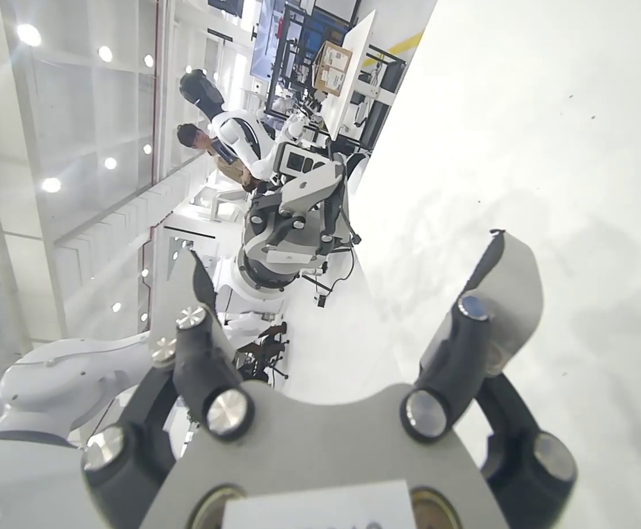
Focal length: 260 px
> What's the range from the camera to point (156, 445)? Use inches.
3.2in
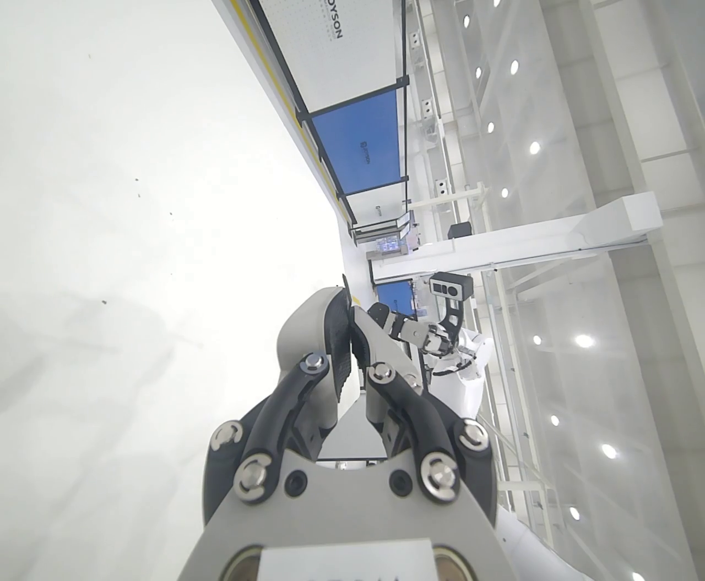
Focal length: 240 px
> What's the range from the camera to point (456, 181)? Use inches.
178.7in
